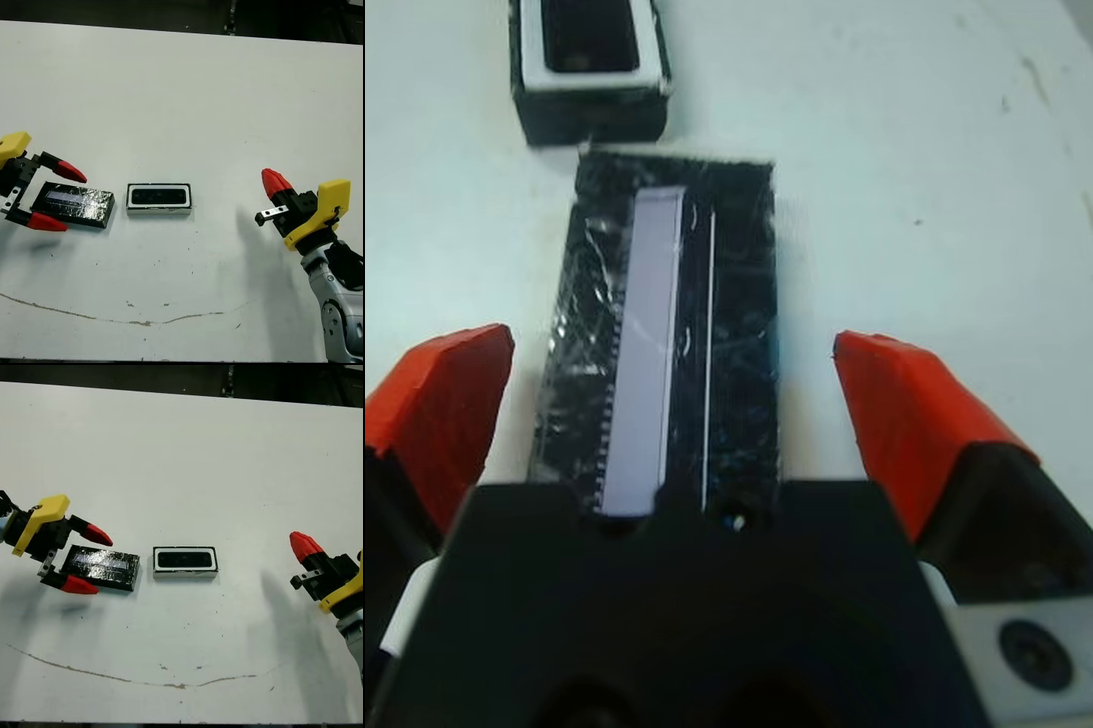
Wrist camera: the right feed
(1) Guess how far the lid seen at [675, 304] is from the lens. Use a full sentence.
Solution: The lid seen at [675, 304] appears at a camera distance of 11.2 cm.
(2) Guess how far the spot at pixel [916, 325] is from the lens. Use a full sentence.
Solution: The spot at pixel [916, 325] appears at a camera distance of 15.1 cm.
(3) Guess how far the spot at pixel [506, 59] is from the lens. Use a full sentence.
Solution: The spot at pixel [506, 59] appears at a camera distance of 16.9 cm.
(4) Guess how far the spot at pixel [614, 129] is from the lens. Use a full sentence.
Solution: The spot at pixel [614, 129] appears at a camera distance of 15.3 cm.
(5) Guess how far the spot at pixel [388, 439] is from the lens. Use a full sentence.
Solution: The spot at pixel [388, 439] appears at a camera distance of 6.7 cm.
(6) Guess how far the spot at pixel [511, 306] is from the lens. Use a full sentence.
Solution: The spot at pixel [511, 306] appears at a camera distance of 13.4 cm.
